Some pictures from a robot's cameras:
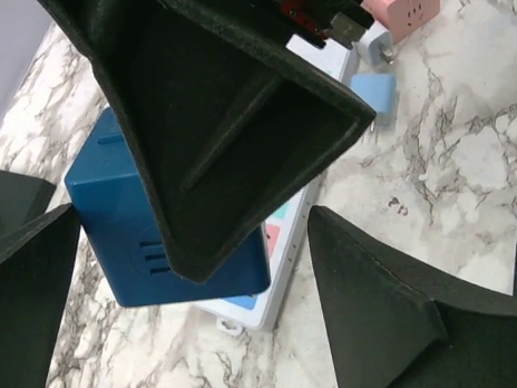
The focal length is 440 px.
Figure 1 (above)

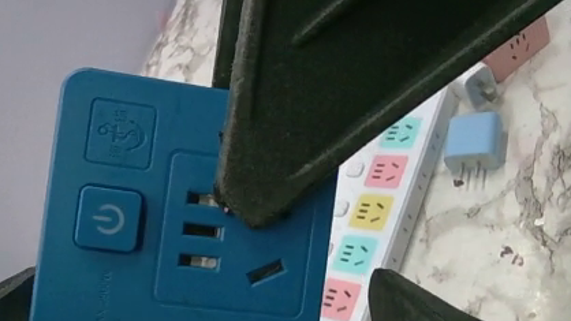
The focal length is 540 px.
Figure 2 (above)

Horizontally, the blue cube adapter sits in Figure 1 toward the left.
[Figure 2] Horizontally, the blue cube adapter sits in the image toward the left.
